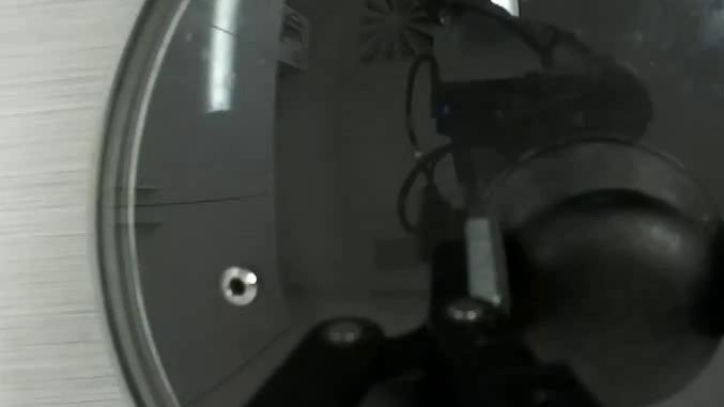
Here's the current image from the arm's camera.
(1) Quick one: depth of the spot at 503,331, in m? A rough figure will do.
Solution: Around 0.12 m
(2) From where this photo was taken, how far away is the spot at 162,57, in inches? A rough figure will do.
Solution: Around 8 in
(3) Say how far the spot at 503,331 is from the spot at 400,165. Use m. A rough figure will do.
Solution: Around 0.10 m
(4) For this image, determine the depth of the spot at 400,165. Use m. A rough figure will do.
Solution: Around 0.21 m
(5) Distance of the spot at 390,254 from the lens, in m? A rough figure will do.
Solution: Around 0.21 m
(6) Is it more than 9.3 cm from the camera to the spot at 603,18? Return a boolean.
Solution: True
